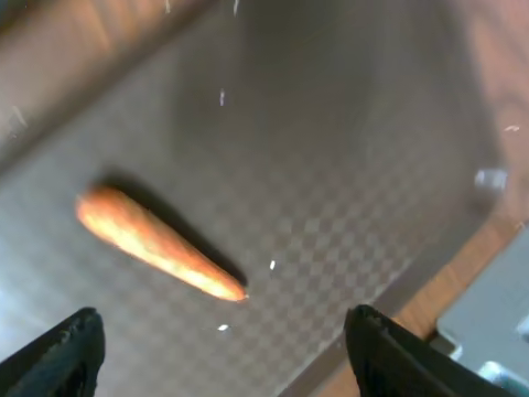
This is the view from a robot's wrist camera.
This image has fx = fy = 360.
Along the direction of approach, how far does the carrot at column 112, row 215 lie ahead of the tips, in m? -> Looks like 0.106 meters.
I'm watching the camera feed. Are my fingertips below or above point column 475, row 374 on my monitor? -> In the picture, the fingertips are above point column 475, row 374.
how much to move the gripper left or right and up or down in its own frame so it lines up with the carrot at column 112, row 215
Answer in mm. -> Move 61 millimeters left and 25 millimeters down.
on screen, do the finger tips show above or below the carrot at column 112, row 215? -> The finger tips appear below the carrot at column 112, row 215 in the picture.
